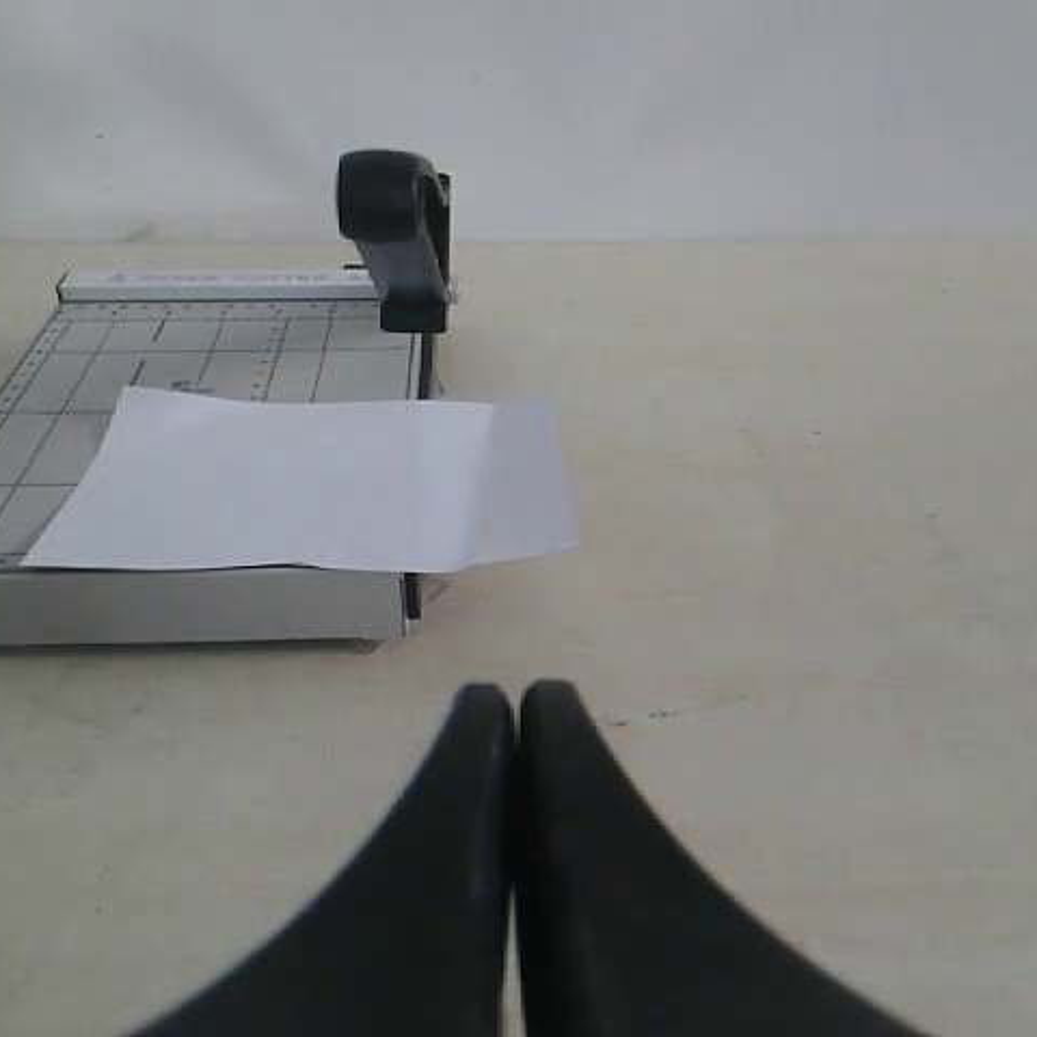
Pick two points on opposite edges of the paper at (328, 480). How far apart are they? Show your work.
Physical size ≈ 18.1 cm
Endpoints: (83, 478), (565, 482)
Size in pixels = √((565 - 83)² + (482 - 478)²) = 482 px
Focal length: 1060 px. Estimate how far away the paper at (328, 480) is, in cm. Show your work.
Distance = focal length · physical size / size in pixels = 1060 · 18.1 / 482 = 39.8 cm
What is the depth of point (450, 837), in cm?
8.4
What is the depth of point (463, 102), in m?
0.62
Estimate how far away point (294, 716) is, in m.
0.36
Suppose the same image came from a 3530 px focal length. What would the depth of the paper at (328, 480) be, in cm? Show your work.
Distance = focal length · physical size / size in pixels = 3530 · 18.1 / 482 = 132.6 cm
